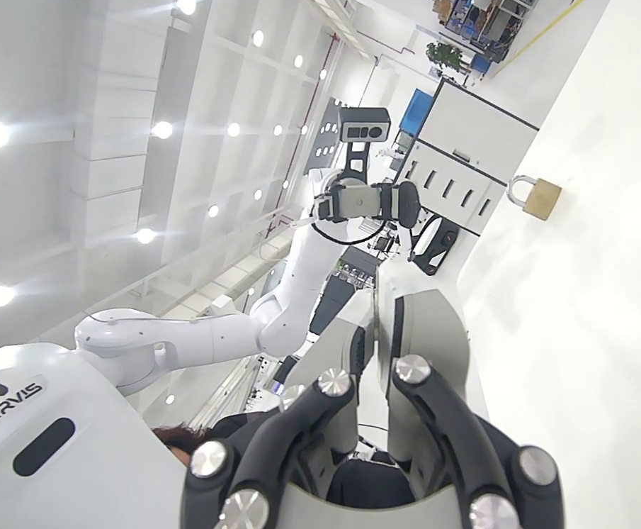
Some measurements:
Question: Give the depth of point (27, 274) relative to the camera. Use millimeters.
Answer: ~3474 millimeters

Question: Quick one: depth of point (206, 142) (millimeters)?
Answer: ~4740 millimeters

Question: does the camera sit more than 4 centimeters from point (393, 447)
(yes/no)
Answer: Yes

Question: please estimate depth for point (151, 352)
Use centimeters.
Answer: ~57.2 centimeters

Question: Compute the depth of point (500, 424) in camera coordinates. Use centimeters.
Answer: ~30.7 centimeters

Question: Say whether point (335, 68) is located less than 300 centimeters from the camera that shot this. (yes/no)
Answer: No

